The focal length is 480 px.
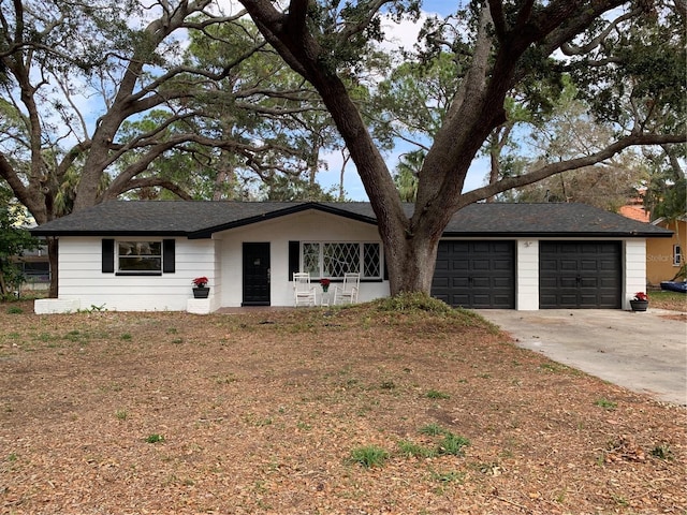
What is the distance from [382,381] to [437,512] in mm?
2835

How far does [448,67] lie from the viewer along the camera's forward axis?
71.4 ft

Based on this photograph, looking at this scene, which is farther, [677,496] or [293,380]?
[293,380]

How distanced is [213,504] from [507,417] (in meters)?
2.68

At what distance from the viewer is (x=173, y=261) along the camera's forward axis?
43.3 ft

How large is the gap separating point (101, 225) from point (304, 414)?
11.0 m

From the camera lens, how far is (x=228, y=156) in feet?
64.9

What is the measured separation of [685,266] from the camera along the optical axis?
19.7 meters

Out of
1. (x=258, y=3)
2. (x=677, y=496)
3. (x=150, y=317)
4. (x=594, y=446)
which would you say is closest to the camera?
(x=677, y=496)

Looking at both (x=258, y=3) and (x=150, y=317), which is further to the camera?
(x=150, y=317)

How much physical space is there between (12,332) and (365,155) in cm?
799

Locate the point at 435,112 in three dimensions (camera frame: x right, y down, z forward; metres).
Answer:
(4.42, -7.01, 22.95)

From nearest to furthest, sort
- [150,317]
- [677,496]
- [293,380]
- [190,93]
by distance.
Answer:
[677,496] → [293,380] → [150,317] → [190,93]

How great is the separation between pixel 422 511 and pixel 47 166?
65.5 ft

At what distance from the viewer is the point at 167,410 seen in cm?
456

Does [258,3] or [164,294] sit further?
[164,294]

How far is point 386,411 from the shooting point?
4473 mm

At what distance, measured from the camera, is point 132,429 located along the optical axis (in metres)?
4.04

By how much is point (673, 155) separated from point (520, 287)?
19.5 ft

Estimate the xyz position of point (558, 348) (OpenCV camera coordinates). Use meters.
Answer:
(3.64, 1.53, 8.05)

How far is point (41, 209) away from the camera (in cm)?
1650

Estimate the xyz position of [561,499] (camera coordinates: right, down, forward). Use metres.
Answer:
(1.32, 1.46, 2.87)

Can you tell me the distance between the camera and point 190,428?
13.3ft
